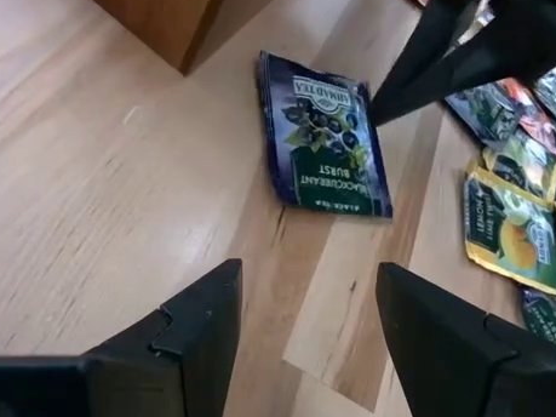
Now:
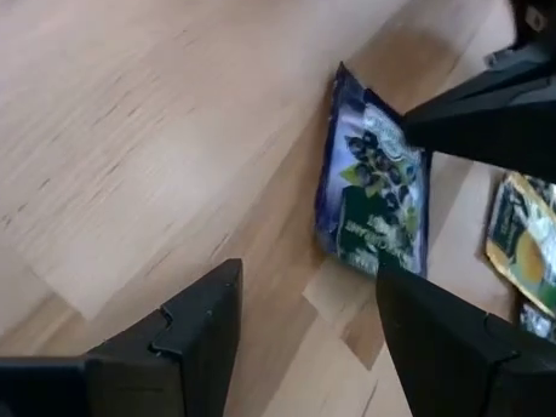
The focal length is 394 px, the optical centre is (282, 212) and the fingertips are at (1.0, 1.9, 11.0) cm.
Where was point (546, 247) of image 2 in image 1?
[532, 230]
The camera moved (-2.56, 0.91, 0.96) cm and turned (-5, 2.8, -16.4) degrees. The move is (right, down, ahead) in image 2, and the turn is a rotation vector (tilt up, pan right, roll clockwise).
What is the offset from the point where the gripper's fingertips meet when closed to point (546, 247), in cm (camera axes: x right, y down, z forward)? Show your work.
Same point in image 1: (532, 230)
Lens distortion: small
Without the rotation = (532, 230) rotated by (5, -2.8, 16.4) degrees = (494, 261)
Parallax in x = 494 − 546 = -52 px
Pixels from centre = 494 − 282 = 212 px
Depth = (focal length × move right − pixels from centre × move ahead) / parallax = (394 × (-2.56) − 212 × 0.96) / (-52) = (-1008.64 − 203.52) / (-52) = -1212.16 / (-52) = 23.3 cm
Right of the camera ≈ 15.8 cm
Down from the camera ≈ 2.1 cm
From the fingertips = (right, down, depth) − fingertips = (15.8, 2.1, 23.3) − (1.0, 1.9, 11.0) = (14.8, 0.2, 12.3) cm
Between the fingers? no
